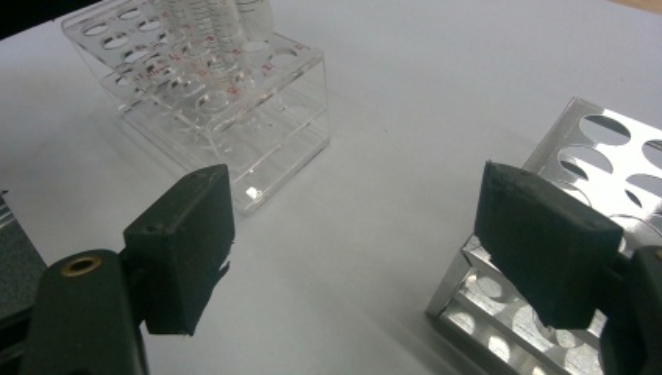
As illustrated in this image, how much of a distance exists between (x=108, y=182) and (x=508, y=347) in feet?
0.833

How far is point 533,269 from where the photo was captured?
0.080 m

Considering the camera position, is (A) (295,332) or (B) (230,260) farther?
(B) (230,260)

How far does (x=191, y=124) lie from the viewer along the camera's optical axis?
16.0 cm

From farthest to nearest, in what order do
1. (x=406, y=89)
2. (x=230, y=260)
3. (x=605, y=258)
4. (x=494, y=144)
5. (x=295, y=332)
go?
(x=406, y=89), (x=494, y=144), (x=230, y=260), (x=295, y=332), (x=605, y=258)

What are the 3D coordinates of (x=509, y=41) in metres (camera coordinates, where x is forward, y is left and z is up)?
(0.303, -0.162, 0.133)

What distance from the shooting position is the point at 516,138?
0.771 ft

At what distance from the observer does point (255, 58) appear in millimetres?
185

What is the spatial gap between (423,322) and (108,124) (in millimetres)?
266

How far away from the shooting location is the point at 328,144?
0.239m

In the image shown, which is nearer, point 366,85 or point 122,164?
point 122,164

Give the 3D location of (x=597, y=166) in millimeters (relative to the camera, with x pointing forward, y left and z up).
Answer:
(132, -105, 9)

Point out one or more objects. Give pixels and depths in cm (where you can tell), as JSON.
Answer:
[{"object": "clear rack", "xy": [258, 117]}, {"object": "metal rack", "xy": [615, 147], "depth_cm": 13.2}]

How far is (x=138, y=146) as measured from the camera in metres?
0.247

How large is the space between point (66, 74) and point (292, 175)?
0.811 ft

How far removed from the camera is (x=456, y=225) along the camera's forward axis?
19.7 centimetres

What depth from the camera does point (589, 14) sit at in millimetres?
322

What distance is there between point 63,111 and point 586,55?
1.441 feet
